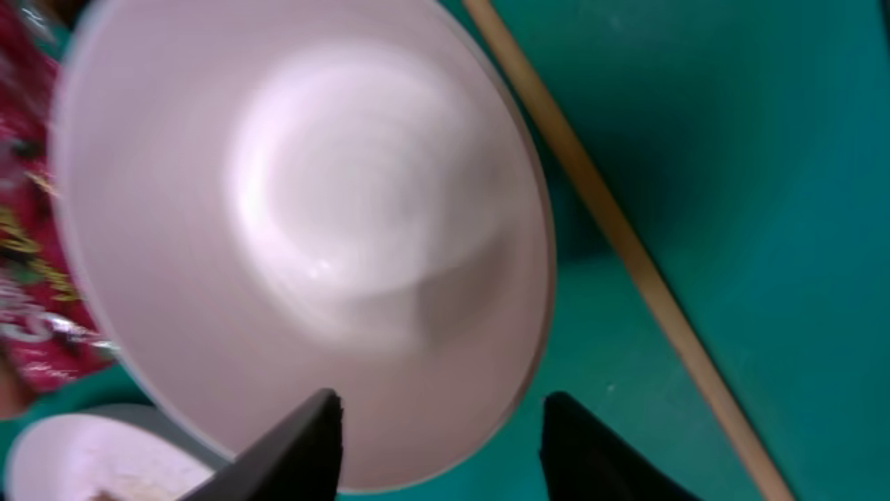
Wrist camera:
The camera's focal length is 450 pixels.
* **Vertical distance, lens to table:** 0.12 m
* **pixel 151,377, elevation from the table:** 0.04 m
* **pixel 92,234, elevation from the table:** 0.04 m
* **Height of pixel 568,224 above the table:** 0.00 m
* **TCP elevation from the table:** 0.05 m
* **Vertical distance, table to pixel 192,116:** 0.03 m
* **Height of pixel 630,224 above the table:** 0.00 m
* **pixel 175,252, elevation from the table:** 0.03 m
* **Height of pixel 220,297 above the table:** 0.02 m
